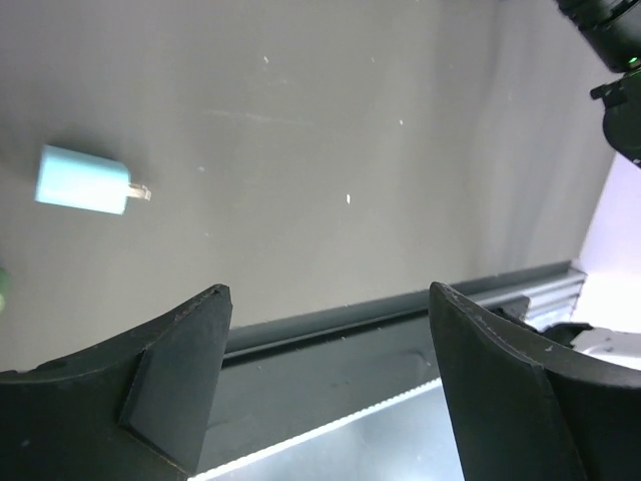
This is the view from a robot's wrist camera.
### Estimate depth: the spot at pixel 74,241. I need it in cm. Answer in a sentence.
The camera is separated from the spot at pixel 74,241 by 25.8 cm.

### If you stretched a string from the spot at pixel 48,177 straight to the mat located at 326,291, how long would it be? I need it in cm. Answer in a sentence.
As the crow flies, the spot at pixel 48,177 to the mat located at 326,291 is 26.0 cm.

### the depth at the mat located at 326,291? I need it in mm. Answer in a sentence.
The mat located at 326,291 is at a depth of 401 mm.

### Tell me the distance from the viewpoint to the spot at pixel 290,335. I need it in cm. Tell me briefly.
The spot at pixel 290,335 sits 39.5 cm from the camera.

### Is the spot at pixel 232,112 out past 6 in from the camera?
yep

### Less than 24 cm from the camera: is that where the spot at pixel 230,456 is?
nope

